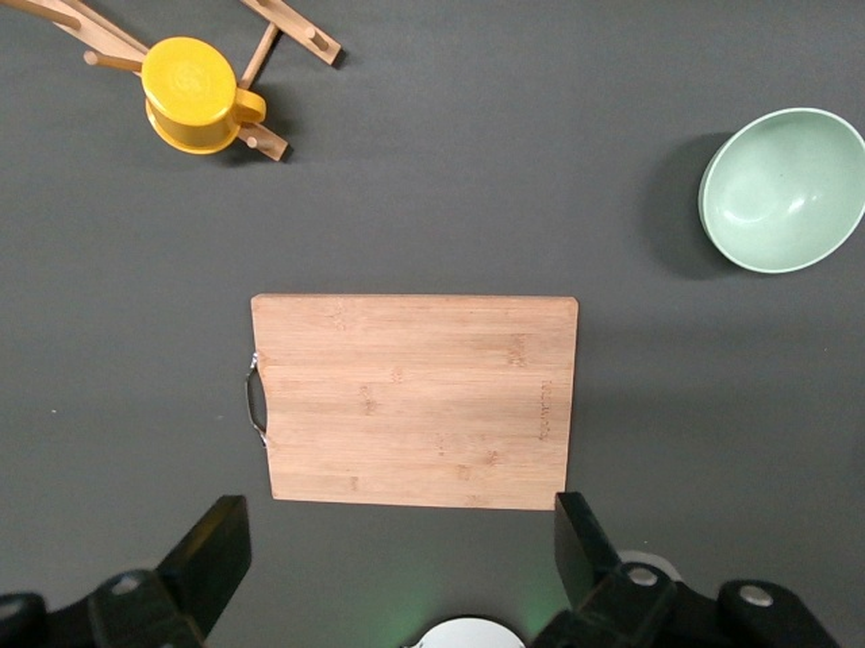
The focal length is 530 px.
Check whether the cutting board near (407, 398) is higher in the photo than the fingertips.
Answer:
yes
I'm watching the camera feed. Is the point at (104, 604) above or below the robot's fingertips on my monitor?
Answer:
below
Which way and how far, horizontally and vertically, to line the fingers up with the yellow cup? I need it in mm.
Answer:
left: 174 millimetres / up: 212 millimetres
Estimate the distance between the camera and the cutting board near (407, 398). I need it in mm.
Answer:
553 millimetres
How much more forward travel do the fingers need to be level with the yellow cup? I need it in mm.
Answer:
254 millimetres
